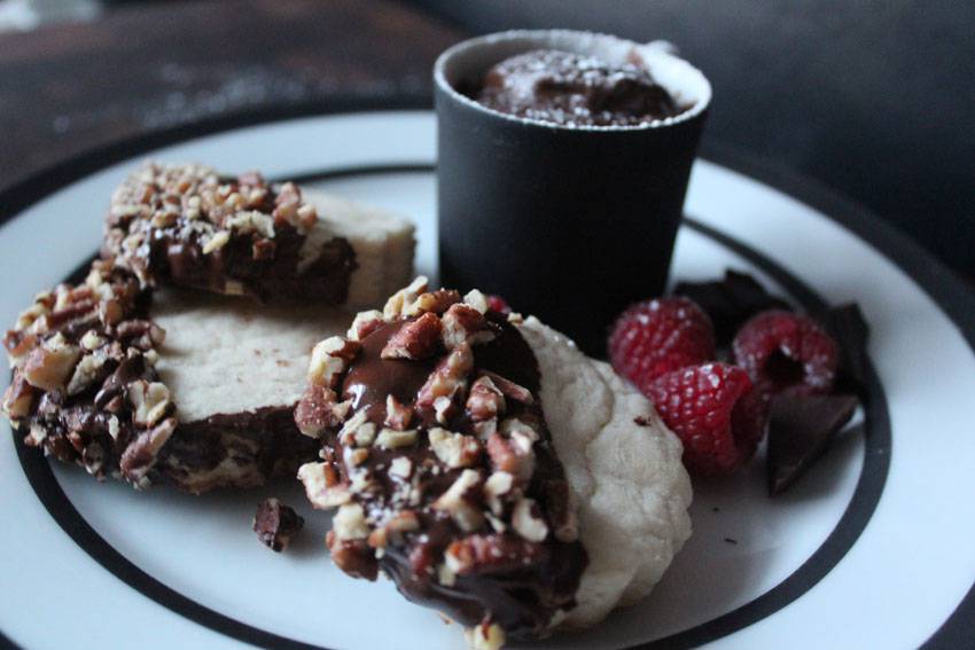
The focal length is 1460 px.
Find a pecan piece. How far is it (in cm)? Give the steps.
Pixel: (491, 554)
Endpoints: (444, 557), (545, 550)
Size in pixels = sqrt((545 - 444)^2 + (557 - 550)^2) = 101 px
Actual size ≈ 1.6 cm
Depth = focal length * actual size / size in pixels = 1460 * 1.6 / 101 = 23.1 cm
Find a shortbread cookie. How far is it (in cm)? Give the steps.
Pixel: (252, 239)
Endpoints: (108, 216), (411, 261)
Size in pixels = sqrt((411 - 108)^2 + (261 - 216)^2) = 306 px
Actual size ≈ 6.1 cm
Depth = focal length * actual size / size in pixels = 1460 * 6.1 / 306 = 29.1 cm
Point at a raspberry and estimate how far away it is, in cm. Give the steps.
Pixel: (711, 415)
Endpoints: (672, 372), (748, 457)
Size in pixels = sqrt((748 - 672)^2 + (457 - 372)^2) = 114 px
Actual size ≈ 2.2 cm
Depth = focal length * actual size / size in pixels = 1460 * 2.2 / 114 = 28.2 cm
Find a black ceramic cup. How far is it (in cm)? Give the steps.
Pixel: (562, 188)
Endpoints: (539, 32), (590, 353)
Size in pixels = sqrt((590 - 539)^2 + (353 - 32)^2) = 325 px
Actual size ≈ 6.8 cm
Depth = focal length * actual size / size in pixels = 1460 * 6.8 / 325 = 30.5 cm
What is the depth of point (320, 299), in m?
0.293
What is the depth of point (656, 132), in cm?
29.3
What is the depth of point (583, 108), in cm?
30.2
